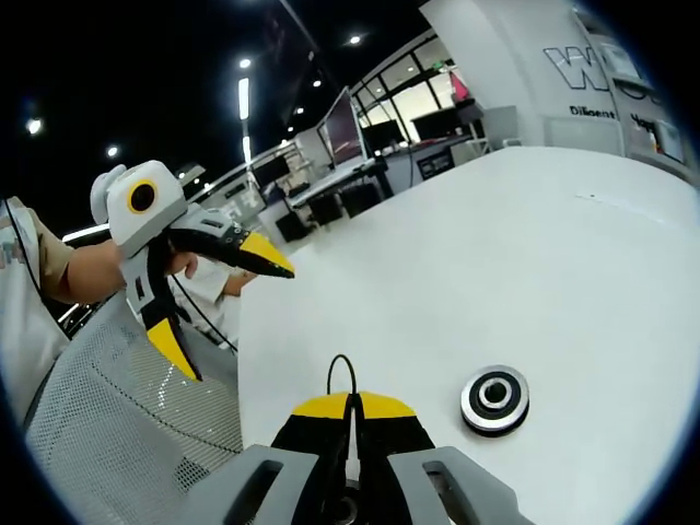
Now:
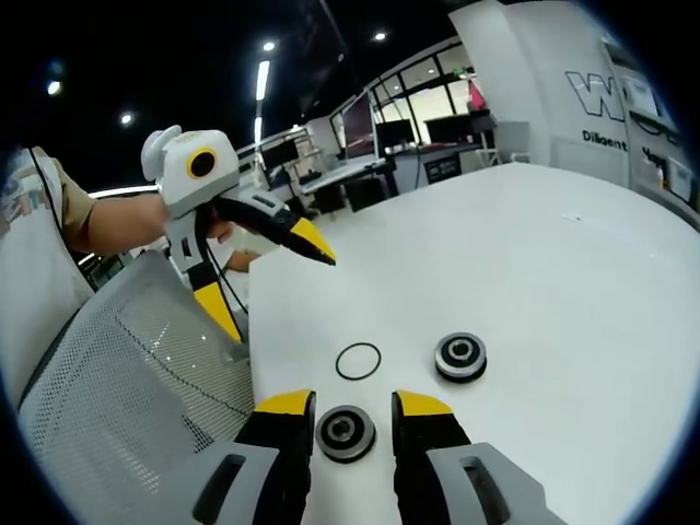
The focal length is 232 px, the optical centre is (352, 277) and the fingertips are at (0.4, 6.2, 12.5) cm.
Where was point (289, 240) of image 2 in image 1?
[242, 259]
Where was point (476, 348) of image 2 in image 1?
[516, 388]
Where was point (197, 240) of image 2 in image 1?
[150, 277]
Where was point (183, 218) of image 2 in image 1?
[136, 256]
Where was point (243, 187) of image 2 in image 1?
[192, 213]
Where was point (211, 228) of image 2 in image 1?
[171, 261]
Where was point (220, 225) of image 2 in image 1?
[180, 258]
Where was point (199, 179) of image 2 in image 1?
[143, 214]
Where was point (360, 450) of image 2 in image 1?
out of view
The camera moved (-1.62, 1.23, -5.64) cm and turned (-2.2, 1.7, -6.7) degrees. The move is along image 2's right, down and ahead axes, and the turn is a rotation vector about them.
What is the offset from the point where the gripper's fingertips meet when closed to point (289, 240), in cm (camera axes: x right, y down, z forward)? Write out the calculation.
In image 1: (242, 259)
Lens distortion: small
Without the rotation = (242, 259) rotated by (2.2, -1.7, 6.7) degrees = (236, 236)
Parallax in x = 236 - 289 = -53 px
Pixels from centre = 236 - 352 = -116 px
Depth = (focal length × move right - pixels from centre × move ahead) / parallax = (232 × (-1.62) - (-116) × (-5.64)) / (-53) = (-375.84 - 654.24) / (-53) = -1030.08 / (-53) = 19.4 cm
Right of the camera ≈ -5.5 cm
Down from the camera ≈ -3.3 cm
Offset = (right, down, depth) - fingertips = (-5.5, -3.3, 19.4) - (0.4, 6.2, 12.5) = (-5.9, -9.5, 6.9) cm
Between the fingers? no
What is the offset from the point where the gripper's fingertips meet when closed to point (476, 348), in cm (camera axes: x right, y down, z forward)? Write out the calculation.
In image 1: (516, 388)
Lens distortion: too large to triangulate
Estimated depth ≈ 15.6 cm
Right of the camera ≈ 9.6 cm
Down from the camera ≈ 5.5 cm
Offset = (right, down, depth) - fingertips = (9.6, 5.5, 15.6) - (0.4, 6.2, 12.5) = (9.2, -0.7, 3.1) cm
Between the fingers? no
